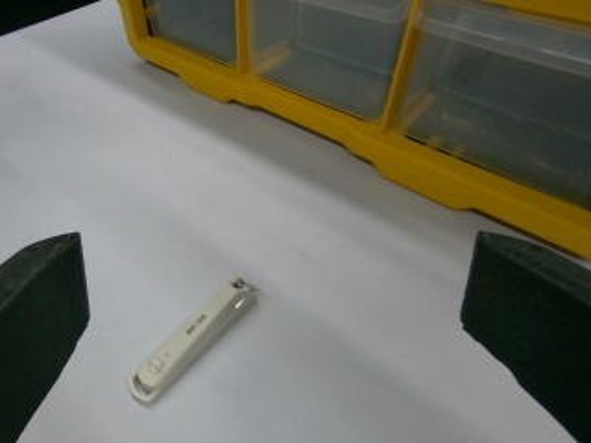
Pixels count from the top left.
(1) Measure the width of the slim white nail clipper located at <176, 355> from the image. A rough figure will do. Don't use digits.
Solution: fourteen millimetres
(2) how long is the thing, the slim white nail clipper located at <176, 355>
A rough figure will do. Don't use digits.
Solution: sixty-nine millimetres
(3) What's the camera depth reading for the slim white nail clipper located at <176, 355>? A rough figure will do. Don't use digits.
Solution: one hundred seventy-three millimetres
